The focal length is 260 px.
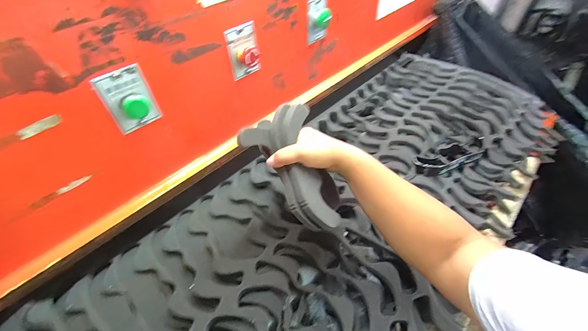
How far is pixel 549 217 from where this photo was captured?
1045 mm

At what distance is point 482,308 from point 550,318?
0.056 meters

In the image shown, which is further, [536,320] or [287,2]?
[287,2]

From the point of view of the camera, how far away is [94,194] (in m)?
0.434

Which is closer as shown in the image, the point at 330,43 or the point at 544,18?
the point at 330,43

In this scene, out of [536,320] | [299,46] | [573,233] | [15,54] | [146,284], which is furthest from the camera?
[573,233]

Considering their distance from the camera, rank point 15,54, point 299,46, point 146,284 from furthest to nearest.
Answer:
point 299,46 → point 146,284 → point 15,54

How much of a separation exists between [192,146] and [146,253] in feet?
0.705

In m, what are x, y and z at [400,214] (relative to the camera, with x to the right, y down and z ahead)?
(0.146, 0.068, 0.365)

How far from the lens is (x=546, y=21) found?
145.7 centimetres

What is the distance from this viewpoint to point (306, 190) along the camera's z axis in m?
0.388

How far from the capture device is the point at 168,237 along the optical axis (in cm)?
50.7

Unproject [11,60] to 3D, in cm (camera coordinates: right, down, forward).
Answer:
(-30.0, -11.1, 28.0)

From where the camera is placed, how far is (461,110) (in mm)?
761

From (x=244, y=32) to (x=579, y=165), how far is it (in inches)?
42.86

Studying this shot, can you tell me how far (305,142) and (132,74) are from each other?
0.263 m

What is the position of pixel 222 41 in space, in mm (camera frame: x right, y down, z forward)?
(-121, -210, 448)

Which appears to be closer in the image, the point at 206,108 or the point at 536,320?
the point at 536,320

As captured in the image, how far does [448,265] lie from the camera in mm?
332

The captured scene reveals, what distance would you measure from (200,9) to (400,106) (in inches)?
22.66

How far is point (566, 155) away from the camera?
0.837 meters

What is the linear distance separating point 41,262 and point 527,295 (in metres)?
0.623

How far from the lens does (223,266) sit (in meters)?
0.461
